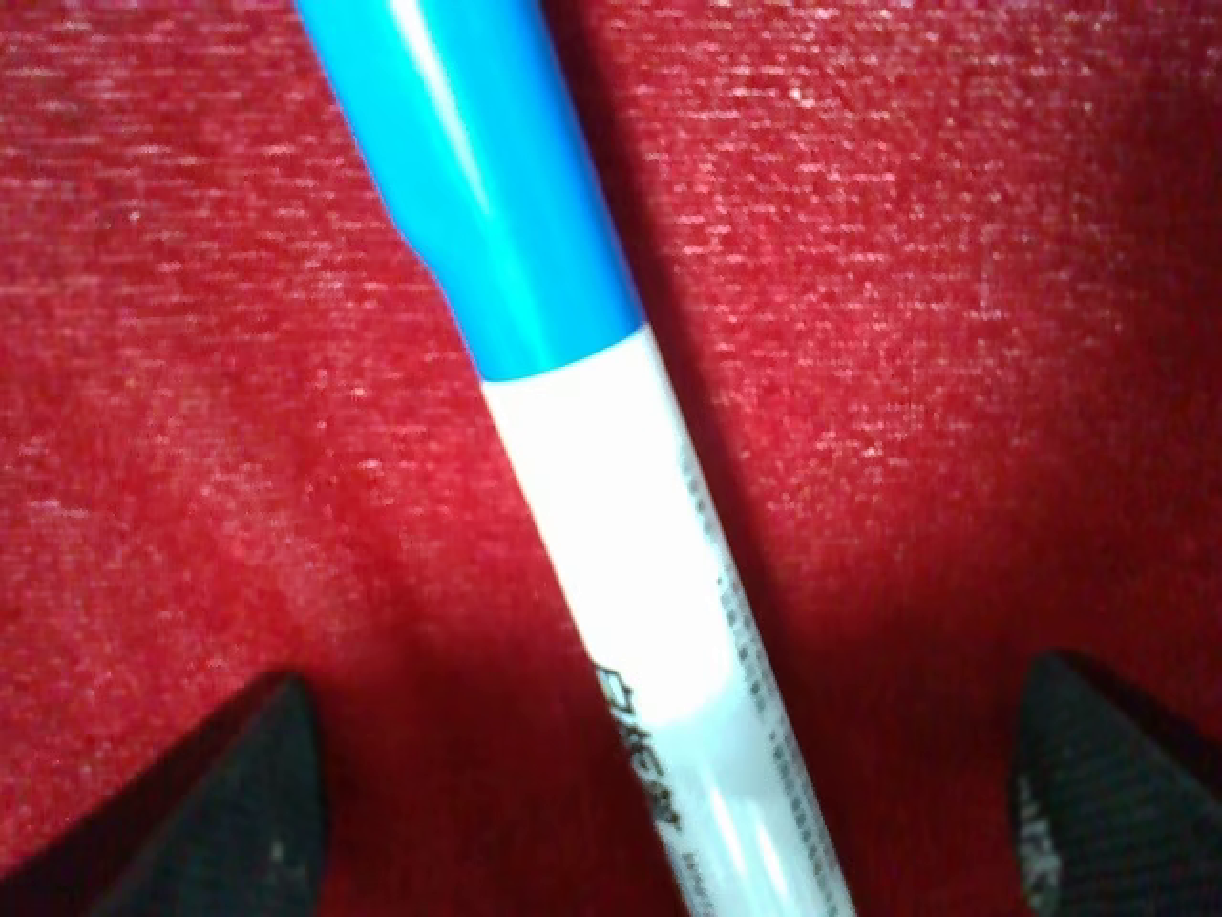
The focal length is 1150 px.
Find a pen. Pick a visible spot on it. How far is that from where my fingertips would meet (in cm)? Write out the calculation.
Where the fingertips would meet: pixel (653, 748), depth ≈ 12.4 cm
Pen: pixel (447, 86), depth ≈ 8.1 cm
Forward = object depth - fingertip depth = 8.1 - 12.4 = -4.3 cm
Right of the fingertips ≈ -1.6 cm
Down from the fingertips ≈ -5.6 cm
Straight-line distance = √(forward² + right² + down²) = √((-4.3)² + (-1.6)² + (-5.6)²) = 7.2 cm
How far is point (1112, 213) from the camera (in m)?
0.10
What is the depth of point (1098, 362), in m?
0.11
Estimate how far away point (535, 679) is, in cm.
11.3
